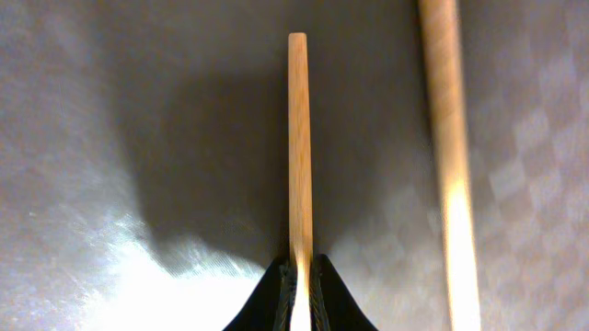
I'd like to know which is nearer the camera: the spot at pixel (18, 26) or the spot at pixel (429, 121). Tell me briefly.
Pretty sure it's the spot at pixel (18, 26).
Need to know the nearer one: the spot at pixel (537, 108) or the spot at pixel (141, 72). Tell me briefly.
The spot at pixel (141, 72), I think.
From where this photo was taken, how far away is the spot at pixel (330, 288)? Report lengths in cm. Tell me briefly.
The spot at pixel (330, 288) sits about 7.0 cm away.
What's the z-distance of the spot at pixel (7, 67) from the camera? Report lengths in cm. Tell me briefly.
Approximately 7.0 cm.
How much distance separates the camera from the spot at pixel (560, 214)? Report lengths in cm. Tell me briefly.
Estimated at 11.2 cm.
